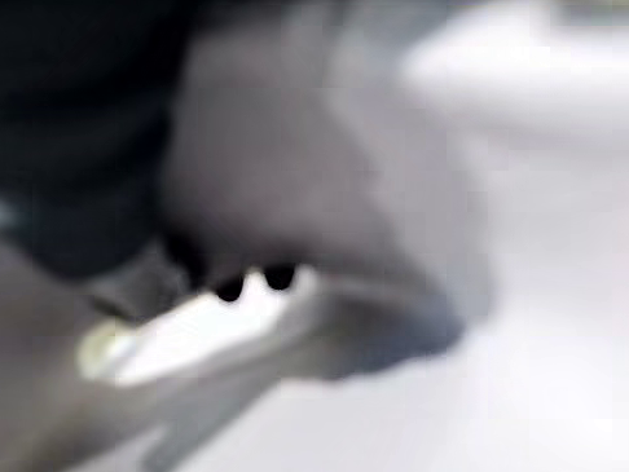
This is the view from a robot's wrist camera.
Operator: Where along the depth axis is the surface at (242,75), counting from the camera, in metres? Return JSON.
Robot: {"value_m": 0.064}
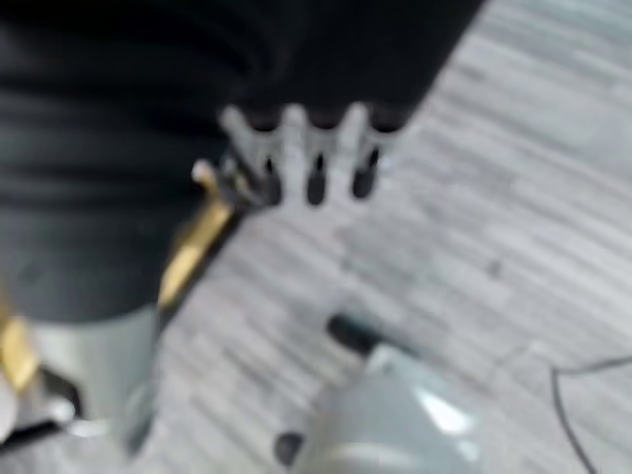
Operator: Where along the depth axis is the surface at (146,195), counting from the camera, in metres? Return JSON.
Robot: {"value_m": 0.070}
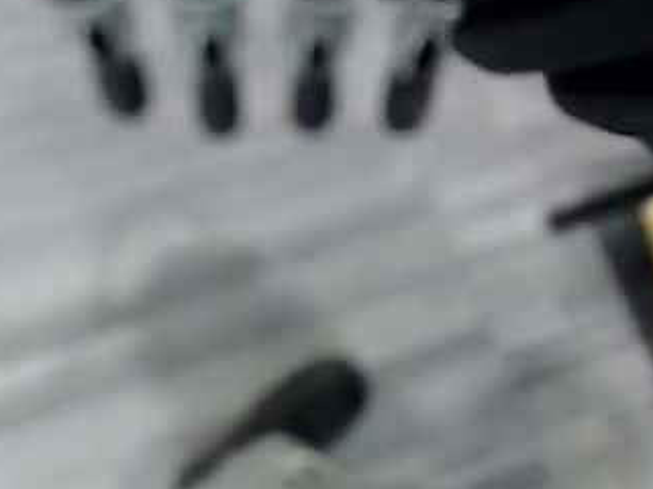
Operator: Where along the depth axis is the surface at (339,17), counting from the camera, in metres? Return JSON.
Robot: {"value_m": 0.139}
